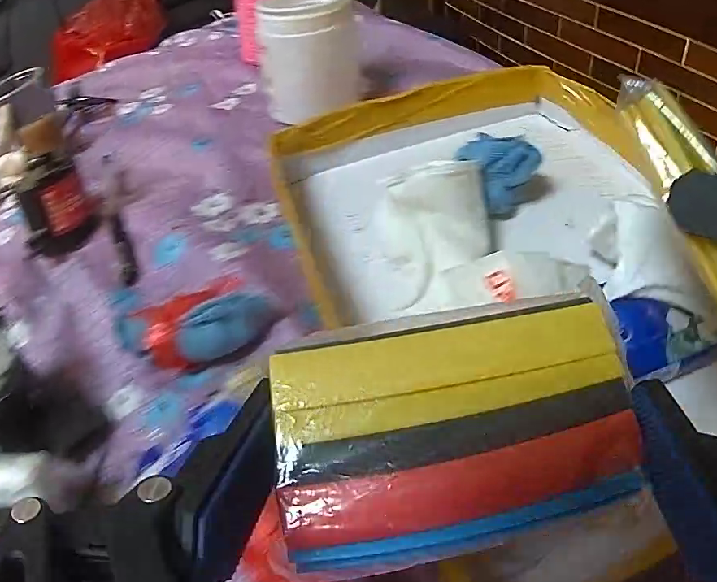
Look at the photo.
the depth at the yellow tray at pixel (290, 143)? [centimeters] About 33.2 cm from the camera.
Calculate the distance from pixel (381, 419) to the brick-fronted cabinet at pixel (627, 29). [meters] About 0.939 m.
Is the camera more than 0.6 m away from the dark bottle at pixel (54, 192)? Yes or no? No.
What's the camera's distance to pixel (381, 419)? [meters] Maybe 0.101 m.
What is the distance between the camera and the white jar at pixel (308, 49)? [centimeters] 35.8 cm.
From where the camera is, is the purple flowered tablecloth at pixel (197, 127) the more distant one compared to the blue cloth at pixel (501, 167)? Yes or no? Yes.
